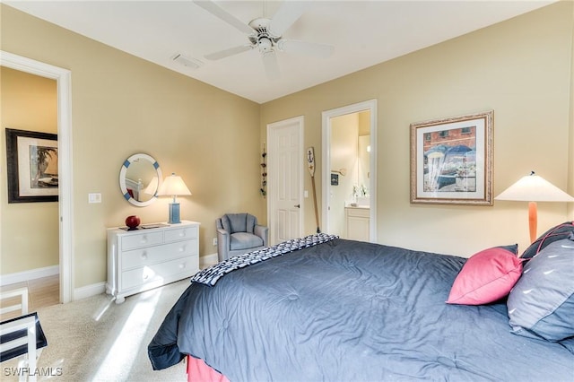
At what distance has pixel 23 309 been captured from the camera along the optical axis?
168cm

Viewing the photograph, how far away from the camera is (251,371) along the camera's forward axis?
1.14 m

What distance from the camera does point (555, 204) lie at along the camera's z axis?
2316mm

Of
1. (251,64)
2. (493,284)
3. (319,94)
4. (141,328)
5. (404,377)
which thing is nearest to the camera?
(404,377)

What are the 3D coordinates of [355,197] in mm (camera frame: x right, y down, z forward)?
(1304, 128, 4871)

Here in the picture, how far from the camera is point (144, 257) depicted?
2.93 meters

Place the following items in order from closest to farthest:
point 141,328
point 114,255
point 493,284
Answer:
point 493,284
point 141,328
point 114,255

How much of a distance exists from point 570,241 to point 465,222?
1.85 m

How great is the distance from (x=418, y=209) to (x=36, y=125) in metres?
5.06

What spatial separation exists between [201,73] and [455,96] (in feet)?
10.7

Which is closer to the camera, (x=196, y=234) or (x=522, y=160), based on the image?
(x=522, y=160)

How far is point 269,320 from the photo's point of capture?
3.76ft

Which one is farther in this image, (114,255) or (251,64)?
(251,64)

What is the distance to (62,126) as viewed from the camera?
2678 millimetres

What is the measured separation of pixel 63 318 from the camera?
2379 mm

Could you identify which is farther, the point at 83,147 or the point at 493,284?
the point at 83,147

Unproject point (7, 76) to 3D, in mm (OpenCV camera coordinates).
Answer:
(-3497, -1432, 3209)

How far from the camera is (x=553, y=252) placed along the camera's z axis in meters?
1.03

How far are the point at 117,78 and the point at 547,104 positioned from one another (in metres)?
4.50

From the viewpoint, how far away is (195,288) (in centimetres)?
157

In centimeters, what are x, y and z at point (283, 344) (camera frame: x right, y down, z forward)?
(-1, 63, 105)

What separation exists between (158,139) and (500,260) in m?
3.69

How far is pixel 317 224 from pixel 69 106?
11.2ft
